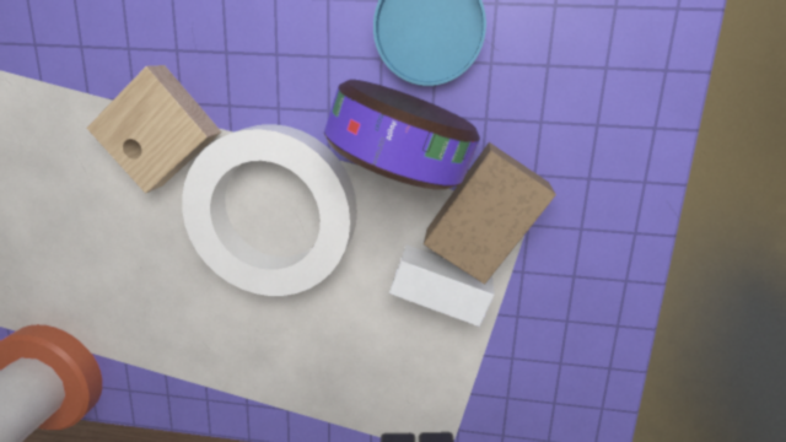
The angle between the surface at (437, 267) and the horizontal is 90 deg.
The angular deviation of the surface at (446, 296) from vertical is 90 deg.
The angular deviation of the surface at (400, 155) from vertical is 82 deg.
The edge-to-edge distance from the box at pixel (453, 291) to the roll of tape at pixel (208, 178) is 0.037 m.
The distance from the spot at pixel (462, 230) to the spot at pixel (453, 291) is 0.043 m.
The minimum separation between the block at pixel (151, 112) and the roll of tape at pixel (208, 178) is 0.005 m.
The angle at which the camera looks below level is 70 deg.
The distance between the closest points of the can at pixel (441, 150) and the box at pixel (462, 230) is 0.006 m.
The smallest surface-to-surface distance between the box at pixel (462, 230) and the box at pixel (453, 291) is 0.005 m.
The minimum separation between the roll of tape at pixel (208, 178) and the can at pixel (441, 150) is 0.021 m.
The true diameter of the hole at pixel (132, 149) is 0.014 m.
